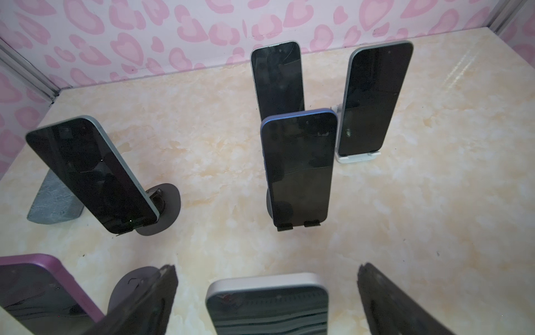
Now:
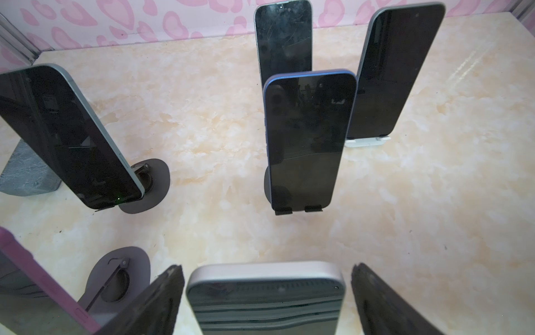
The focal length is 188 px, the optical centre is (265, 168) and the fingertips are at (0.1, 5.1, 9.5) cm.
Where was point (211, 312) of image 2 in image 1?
[224, 327]
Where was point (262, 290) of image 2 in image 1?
[269, 304]
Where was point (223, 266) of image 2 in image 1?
[232, 280]
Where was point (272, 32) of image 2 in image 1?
[266, 69]
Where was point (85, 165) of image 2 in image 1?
[105, 193]
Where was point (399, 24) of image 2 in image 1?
[375, 58]
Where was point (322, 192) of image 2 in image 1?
[318, 209]
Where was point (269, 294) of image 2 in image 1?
[276, 308]
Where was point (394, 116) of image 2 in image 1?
[382, 133]
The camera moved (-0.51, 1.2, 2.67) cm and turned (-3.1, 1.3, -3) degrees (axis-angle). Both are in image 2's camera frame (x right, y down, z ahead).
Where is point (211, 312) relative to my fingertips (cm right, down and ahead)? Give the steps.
In image 1: (224, 327)
Lens distortion: small, but non-square pixels can throw off triangulation
Depth by eye ≈ 8.6 cm
Right of the camera ≈ -2.5 cm
Down from the camera ≈ 6.2 cm
From the fingertips = (right, down, depth) - fingertips = (-2.5, 6.2, 8.6) - (0.1, 5.1, 9.5) = (-2.6, 1.1, -0.9) cm
Between the fingers? maybe
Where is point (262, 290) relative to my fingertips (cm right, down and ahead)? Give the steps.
In image 1: (269, 304)
Lens distortion: small
Without the rotation = (269, 304) rotated by (3.1, -1.3, 3) degrees = (258, 289)
Disparity in x = 258 - 262 = -4 px, too small to triangulate
Depth by eye ≈ 8.0 cm
Right of the camera ≈ -0.1 cm
Down from the camera ≈ 4.9 cm
From the fingertips = (right, down, depth) - fingertips = (-0.1, 4.9, 8.0) - (0.1, 5.1, 9.5) = (-0.2, -0.2, -1.5) cm
Between the fingers? yes
